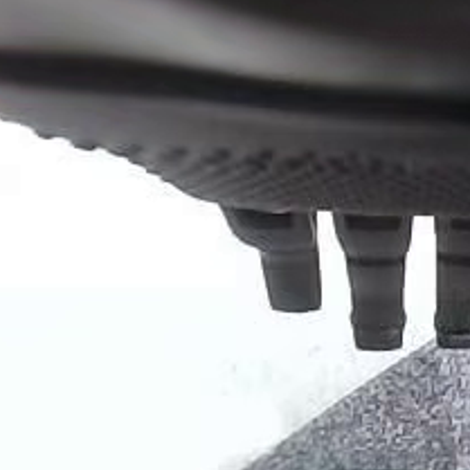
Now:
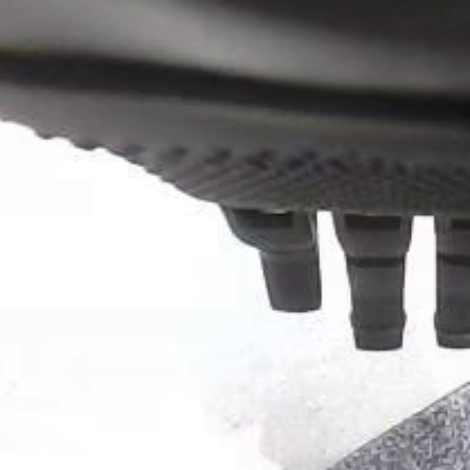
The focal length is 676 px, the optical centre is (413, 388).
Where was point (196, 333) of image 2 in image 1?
[188, 281]
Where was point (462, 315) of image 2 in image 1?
on the gripper
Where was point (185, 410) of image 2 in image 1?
[180, 357]
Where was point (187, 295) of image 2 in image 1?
[177, 243]
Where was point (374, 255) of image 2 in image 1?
on the gripper
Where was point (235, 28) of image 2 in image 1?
on the gripper
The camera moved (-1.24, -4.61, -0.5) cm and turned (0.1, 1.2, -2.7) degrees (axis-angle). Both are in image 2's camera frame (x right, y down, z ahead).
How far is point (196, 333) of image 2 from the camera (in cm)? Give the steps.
Match in image 1: (188, 281)
Lens distortion: small
Without the rotation = (188, 281) rotated by (-0.1, -1.2, 2.7) degrees = (178, 271)
Parallax in y = 271 - 333 = -62 px
Pixels from centre = 271 - 388 = -117 px
Depth = (focal length * move down - pixels from centre * move ahead) / parallax = (676 * (-4.61) - (-117) * (-0.5)) / (-62) = (-3116.36 - 58.5) / (-62) = -3174.86 / (-62) = 51.2 cm
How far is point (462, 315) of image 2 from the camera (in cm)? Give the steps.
Match in image 1: it moves with the camera, so can't triangulate
Depth ~ 15.0 cm
